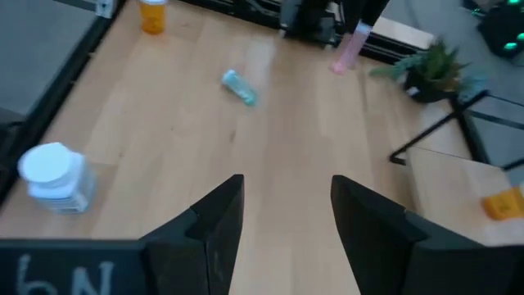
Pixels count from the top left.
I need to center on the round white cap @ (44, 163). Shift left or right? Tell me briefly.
That's left.

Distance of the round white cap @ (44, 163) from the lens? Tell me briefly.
The camera is 9.4 inches from the round white cap @ (44, 163).

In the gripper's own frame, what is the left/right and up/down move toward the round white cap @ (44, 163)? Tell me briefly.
Move the gripper 8.2 inches left and 1.7 inches down.

